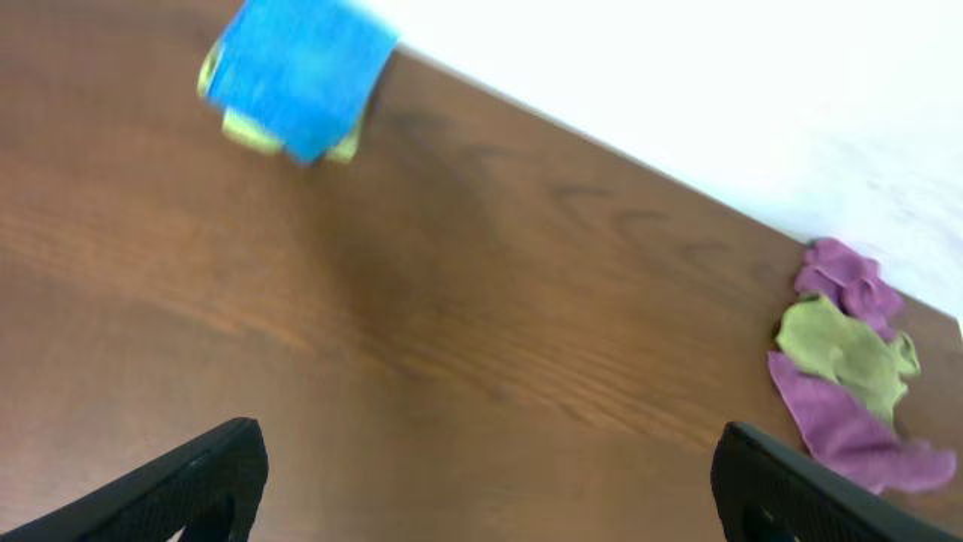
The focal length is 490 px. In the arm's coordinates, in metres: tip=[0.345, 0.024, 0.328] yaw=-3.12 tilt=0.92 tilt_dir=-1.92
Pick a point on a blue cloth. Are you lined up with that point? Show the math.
Blue cloth: pixel (306, 47)
Spot straight below the gripper: (295, 459)
Error right in the picture ≈ -0.046 m (measured parallel to the ground, though from here the point appears right of the landing spot)
Error up in the picture ≈ 0.336 m
Picture right, in the arm's axes = (cos(yaw), sin(yaw)) = (cos(-3.12), sin(-3.12)) = (-1.000, -0.022)
Picture up, in the arm's axes = (-sin(yaw), cos(yaw)) = (0.022, -1.000)
Move = error right × picture right + error up × picture up = -0.046 × (-1.000, -0.022) + 0.336 × (0.022, -1.000) = (0.053, -0.335) m
New position = tip + move = (0.345, 0.024) + (0.053, -0.335) = (0.398, -0.311) m
Distance to move = √(0.053² + (-0.335)²) = 0.339 m
Lined up (within 0.02 m)? 0.339 ≥ 0.02, so no
